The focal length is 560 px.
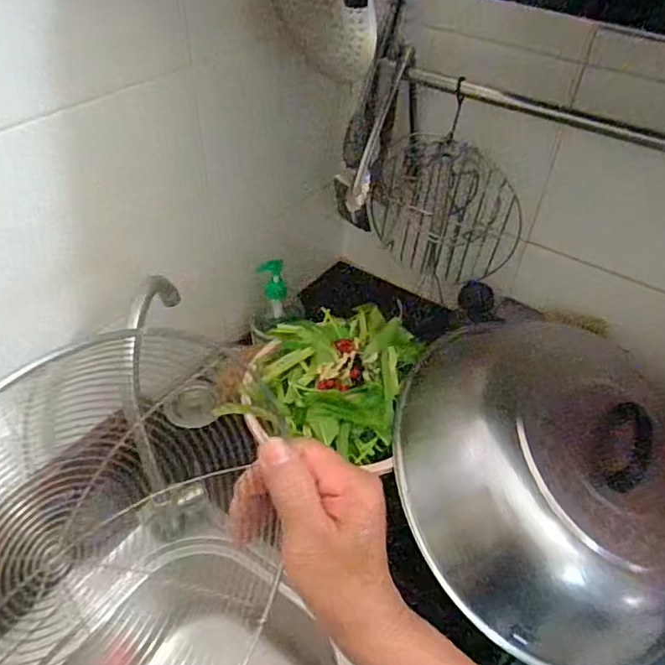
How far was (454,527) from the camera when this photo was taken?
1.862 ft

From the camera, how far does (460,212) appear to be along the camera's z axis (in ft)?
2.74

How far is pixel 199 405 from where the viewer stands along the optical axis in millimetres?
804

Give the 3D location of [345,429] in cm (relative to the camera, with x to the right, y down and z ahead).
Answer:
(1.4, 10.6, 60.5)

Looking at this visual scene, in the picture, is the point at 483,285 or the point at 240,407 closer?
the point at 240,407

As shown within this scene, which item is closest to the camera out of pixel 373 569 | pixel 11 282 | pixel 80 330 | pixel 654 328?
pixel 373 569

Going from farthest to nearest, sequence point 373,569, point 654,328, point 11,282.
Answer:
point 654,328 > point 11,282 > point 373,569

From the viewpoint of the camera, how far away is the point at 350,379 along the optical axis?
628mm

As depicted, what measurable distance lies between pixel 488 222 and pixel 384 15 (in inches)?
12.08

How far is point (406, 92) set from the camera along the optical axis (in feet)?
2.64

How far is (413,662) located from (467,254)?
671 mm

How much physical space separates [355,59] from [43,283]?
47.5cm

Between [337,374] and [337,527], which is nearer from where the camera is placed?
[337,527]

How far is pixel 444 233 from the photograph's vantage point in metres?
0.87

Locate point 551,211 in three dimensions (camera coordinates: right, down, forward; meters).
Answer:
(0.316, -0.174, 0.814)

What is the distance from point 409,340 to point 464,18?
48.3 centimetres

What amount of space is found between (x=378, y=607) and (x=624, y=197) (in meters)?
0.66

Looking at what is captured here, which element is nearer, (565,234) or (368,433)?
(368,433)

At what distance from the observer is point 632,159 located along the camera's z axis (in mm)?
705

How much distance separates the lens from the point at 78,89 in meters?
0.55

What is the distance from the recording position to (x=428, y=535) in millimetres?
567

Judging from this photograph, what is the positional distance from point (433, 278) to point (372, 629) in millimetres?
699

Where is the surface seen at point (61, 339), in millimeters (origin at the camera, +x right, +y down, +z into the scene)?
(-297, 8, 621)
